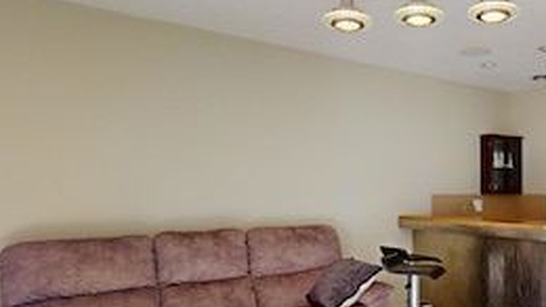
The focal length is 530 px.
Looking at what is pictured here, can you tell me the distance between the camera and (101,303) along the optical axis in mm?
3325

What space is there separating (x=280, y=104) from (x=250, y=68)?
331 millimetres

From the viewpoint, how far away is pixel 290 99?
447 centimetres

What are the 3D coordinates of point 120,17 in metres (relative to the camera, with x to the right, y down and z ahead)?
(-0.88, -0.82, 4.02)

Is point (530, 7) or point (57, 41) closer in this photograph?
point (530, 7)

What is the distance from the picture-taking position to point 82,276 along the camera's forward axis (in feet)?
11.0

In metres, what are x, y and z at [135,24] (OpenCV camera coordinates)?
(-0.80, -0.80, 4.06)

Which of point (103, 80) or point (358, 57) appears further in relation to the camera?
point (358, 57)

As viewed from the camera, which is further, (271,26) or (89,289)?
(271,26)

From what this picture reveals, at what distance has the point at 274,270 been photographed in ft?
12.5

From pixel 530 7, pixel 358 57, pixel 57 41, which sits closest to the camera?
pixel 530 7

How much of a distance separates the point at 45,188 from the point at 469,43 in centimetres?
301

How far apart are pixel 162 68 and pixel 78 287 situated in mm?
1547

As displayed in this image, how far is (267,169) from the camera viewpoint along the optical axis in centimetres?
432

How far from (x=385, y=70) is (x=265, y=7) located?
160 cm

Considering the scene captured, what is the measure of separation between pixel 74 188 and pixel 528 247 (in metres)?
3.01

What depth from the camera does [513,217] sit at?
5.23m

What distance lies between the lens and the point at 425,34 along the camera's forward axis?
3935 millimetres

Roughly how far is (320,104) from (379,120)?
23.4 inches

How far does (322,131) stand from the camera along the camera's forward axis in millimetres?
4553

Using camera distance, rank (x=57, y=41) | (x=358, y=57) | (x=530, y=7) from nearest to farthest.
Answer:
(x=530, y=7) < (x=57, y=41) < (x=358, y=57)

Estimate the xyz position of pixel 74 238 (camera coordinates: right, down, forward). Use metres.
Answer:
(-1.13, 0.55, 3.68)

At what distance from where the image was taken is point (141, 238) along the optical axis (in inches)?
143
